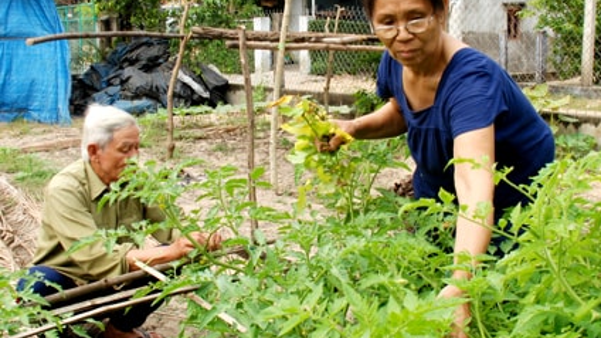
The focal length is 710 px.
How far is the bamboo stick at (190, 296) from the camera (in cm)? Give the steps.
Endpoints: (136, 260), (247, 331)
Real size ~ 32.5 cm
Apparent size = sqrt((247 - 136)**2 + (331 - 260)**2) = 132 px
Distance = focal length * real size / apparent size = 710 * 32.5 / 132 = 174.8 cm
